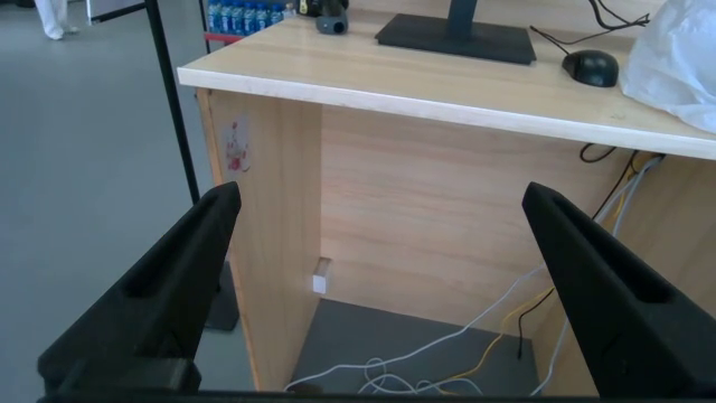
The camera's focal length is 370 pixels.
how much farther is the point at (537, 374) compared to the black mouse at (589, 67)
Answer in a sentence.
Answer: Compared with the black mouse at (589, 67), the point at (537, 374) is farther from the lens by 64.9 centimeters.
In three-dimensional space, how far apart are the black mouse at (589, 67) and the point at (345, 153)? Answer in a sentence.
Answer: The 3D distance between the black mouse at (589, 67) and the point at (345, 153) comes to 58.2 centimeters.
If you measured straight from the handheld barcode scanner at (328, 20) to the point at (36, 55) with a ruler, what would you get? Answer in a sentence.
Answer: In the real scene, the handheld barcode scanner at (328, 20) and the point at (36, 55) are separated by 356.5 centimeters, point to point.
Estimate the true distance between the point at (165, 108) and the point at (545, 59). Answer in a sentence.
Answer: The vector from the point at (165, 108) to the point at (545, 59) has a length of 234.3 centimeters.
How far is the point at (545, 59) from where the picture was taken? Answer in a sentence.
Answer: The point at (545, 59) has a depth from the camera of 51.6 centimeters.
